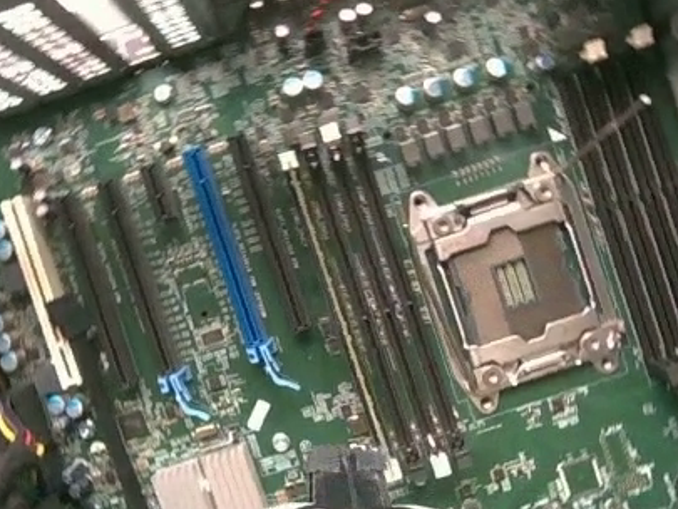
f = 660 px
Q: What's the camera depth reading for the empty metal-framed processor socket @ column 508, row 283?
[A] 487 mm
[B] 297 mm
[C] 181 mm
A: B
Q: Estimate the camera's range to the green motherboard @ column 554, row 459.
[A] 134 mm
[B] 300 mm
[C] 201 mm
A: B
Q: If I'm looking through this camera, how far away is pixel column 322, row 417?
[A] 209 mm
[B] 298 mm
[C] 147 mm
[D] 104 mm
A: B
